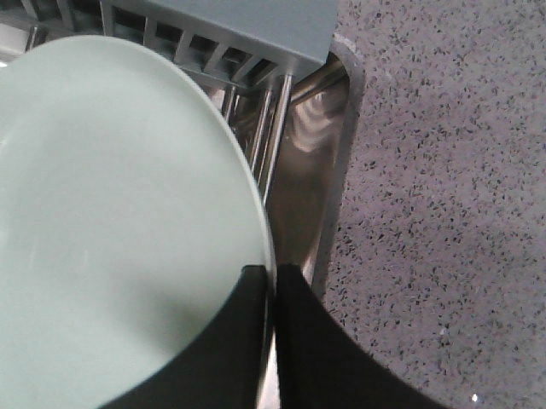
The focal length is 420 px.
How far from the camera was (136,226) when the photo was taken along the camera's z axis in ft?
0.544

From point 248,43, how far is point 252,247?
0.327ft

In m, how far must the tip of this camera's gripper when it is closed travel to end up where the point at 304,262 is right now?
0.090

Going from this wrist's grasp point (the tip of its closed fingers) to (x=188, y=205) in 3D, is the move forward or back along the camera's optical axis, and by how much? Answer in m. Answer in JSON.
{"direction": "forward", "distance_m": 0.037}

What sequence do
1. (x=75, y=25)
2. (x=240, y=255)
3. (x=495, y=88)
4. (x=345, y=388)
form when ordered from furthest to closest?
1. (x=495, y=88)
2. (x=75, y=25)
3. (x=240, y=255)
4. (x=345, y=388)

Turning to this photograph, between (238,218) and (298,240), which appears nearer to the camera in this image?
(238,218)

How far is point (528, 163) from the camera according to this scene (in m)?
0.236

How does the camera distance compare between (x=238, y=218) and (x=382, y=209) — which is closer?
(x=238, y=218)

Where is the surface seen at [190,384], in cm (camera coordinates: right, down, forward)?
(-1.2, 2.9, 6.3)

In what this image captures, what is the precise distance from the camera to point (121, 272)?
6.54 inches

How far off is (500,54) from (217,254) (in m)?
0.192

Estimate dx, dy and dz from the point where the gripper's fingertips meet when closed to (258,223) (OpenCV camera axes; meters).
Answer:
(-0.004, -0.020, 0.008)

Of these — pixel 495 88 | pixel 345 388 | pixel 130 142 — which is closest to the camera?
pixel 345 388

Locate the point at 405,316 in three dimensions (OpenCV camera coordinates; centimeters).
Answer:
(6.6, 6.1, 20.7)

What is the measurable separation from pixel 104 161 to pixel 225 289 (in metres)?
0.075

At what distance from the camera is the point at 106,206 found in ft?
0.566

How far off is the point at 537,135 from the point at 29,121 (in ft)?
0.859

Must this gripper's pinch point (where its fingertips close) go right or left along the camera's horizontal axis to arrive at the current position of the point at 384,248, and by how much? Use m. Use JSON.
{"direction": "right", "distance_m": 0.055}

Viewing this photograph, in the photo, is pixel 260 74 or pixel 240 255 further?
pixel 260 74

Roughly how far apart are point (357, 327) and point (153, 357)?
9.4 cm

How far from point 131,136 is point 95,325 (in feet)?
0.248

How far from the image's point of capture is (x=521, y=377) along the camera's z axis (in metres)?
0.230

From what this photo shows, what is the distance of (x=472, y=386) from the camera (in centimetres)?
21.9

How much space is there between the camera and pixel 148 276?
0.161 metres

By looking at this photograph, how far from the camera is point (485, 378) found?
222 millimetres

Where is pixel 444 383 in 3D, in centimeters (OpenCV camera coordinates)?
(8.7, 9.7, 21.3)

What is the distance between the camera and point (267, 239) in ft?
0.406
